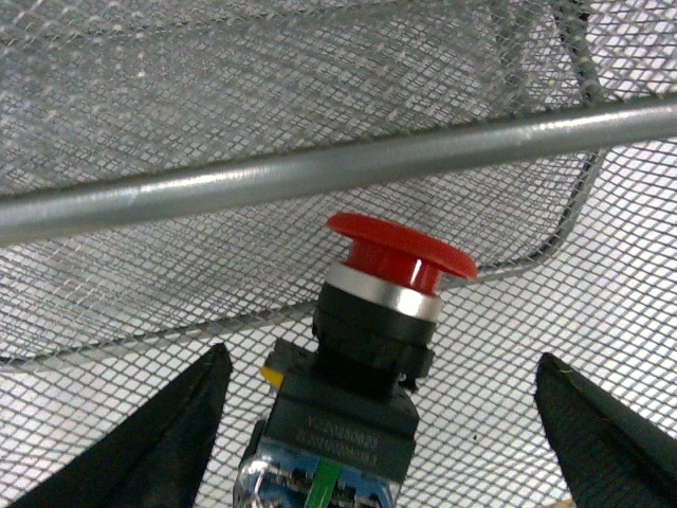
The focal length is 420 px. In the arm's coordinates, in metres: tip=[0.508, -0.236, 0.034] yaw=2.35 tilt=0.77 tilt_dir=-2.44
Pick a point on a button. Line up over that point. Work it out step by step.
Button: at (365, 350)
Going straight down, the gripper lands at: (375, 349)
Offset right in the image ≈ -0.004 m
Offset up in the image ≈ -0.001 m
Image right, in the arm's axes = (cos(yaw), sin(yaw)) = (cos(2.35), sin(2.35)) = (-0.703, 0.711)
Image up, in the arm's axes = (-sin(yaw), cos(yaw)) = (-0.711, -0.703)
Move = offset right * image right + offset up * image up = -0.004 * (-0.703, 0.711) + (-0.001) * (-0.711, -0.703) = (0.004, -0.002) m
Target = tip + move = (0.508, -0.236) + (0.004, -0.002) = (0.512, -0.238) m
Length of the move = sqrt(0.004^2 + (-0.002)^2) = 0.004 m
Lined up to begin with (within 0.02 m)? 0.004 < 0.02, so yes
